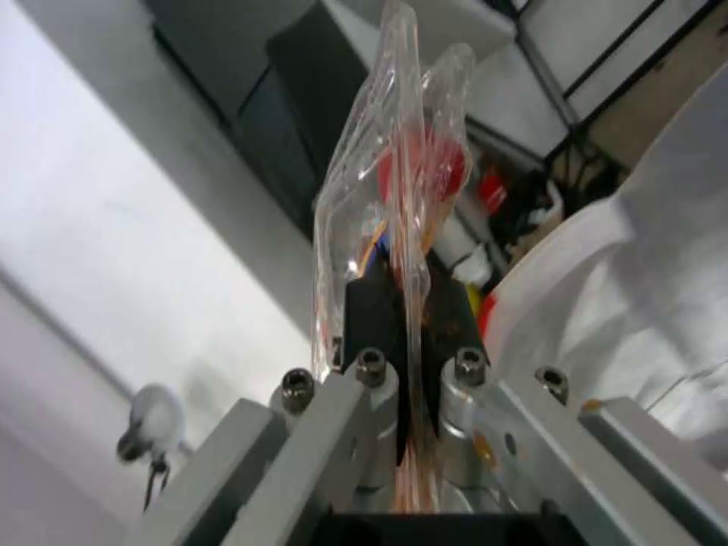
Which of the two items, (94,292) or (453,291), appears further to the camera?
(94,292)

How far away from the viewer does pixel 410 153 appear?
0.123 meters

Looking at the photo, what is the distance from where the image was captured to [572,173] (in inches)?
92.09

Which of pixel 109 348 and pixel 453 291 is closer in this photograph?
pixel 453 291

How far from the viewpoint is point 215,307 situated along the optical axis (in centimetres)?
86.4

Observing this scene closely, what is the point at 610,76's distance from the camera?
8.481 feet

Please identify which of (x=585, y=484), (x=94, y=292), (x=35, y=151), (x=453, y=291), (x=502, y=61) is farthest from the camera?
(x=502, y=61)

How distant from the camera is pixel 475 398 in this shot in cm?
8.6

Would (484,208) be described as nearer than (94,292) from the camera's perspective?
No

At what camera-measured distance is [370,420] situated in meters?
0.083

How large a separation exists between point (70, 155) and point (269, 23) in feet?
1.672

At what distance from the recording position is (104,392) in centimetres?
101.6

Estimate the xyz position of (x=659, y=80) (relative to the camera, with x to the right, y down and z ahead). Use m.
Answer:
(1.900, -0.947, 2.360)

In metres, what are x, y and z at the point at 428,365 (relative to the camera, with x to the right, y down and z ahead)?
(0.018, 0.019, 0.103)

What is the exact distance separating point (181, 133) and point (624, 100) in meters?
2.860

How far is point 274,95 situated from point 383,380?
0.866 meters

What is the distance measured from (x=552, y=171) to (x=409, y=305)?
304.7 cm

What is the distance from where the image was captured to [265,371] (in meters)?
0.906

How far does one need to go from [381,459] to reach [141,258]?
2.998 feet

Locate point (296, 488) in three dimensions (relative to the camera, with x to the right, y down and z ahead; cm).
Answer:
(-1.1, 2.6, 6.1)

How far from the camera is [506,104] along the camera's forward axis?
2.841 m

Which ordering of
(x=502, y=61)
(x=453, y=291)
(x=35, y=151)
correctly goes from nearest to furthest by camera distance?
(x=453, y=291)
(x=35, y=151)
(x=502, y=61)

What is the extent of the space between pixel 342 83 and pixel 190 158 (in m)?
0.509
